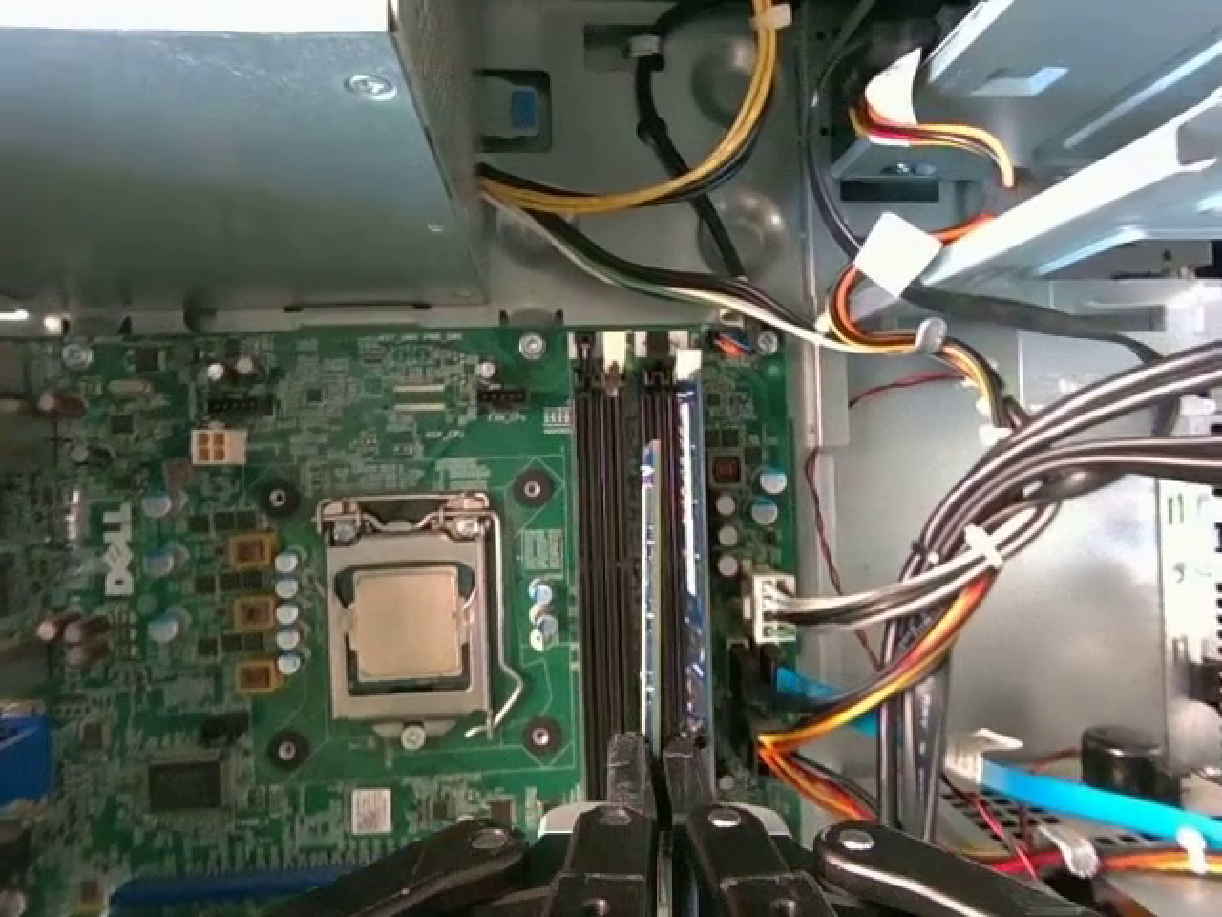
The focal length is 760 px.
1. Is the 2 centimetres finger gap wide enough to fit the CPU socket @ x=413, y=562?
No.
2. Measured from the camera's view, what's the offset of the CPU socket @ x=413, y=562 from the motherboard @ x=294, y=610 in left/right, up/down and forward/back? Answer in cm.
Right 3.3 centimetres, up 1.3 centimetres and forward 0.6 centimetres.
